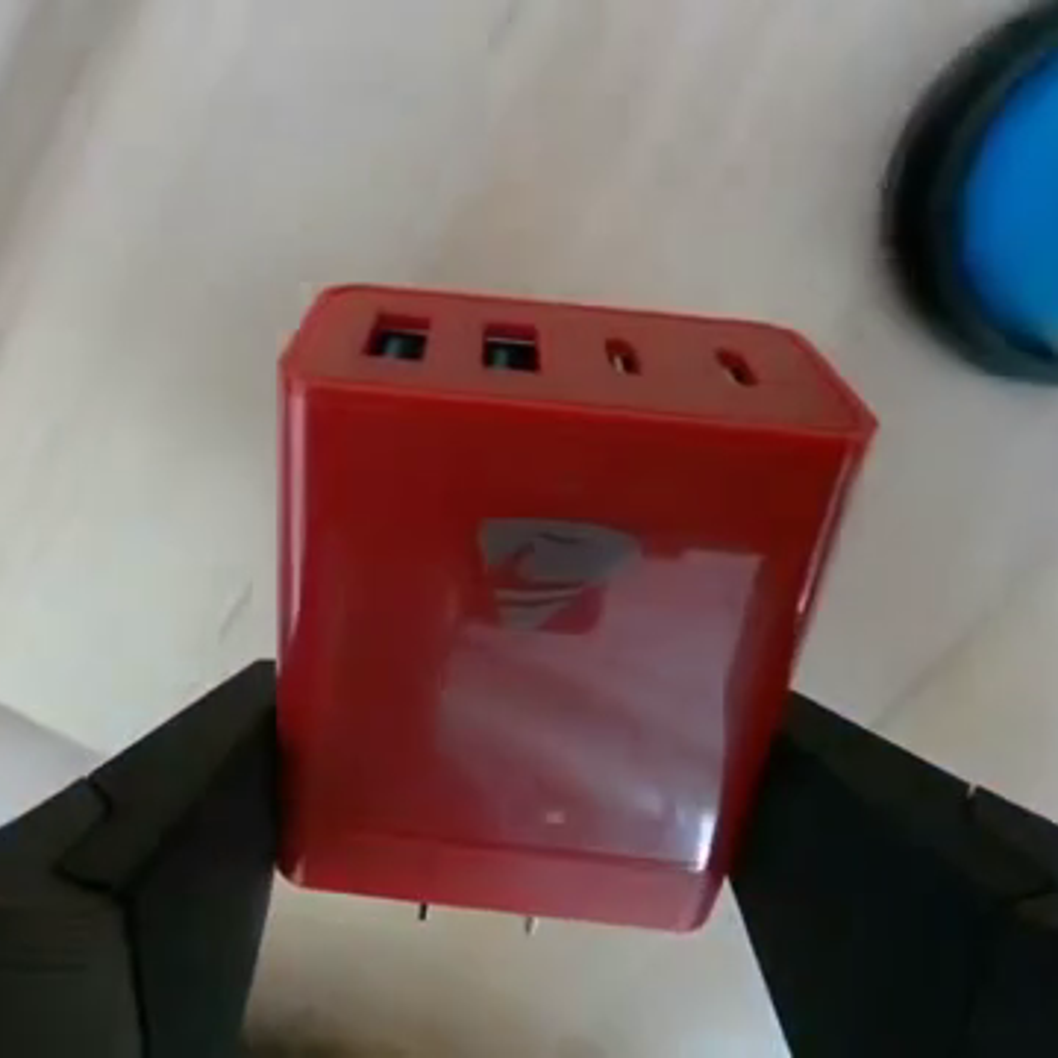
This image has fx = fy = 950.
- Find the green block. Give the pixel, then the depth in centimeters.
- This image doesn't seem to have a green block in it.
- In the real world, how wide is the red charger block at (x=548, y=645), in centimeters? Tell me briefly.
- Probably around 4.2cm.
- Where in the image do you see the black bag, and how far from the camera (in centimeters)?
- I can't spot any black bag.
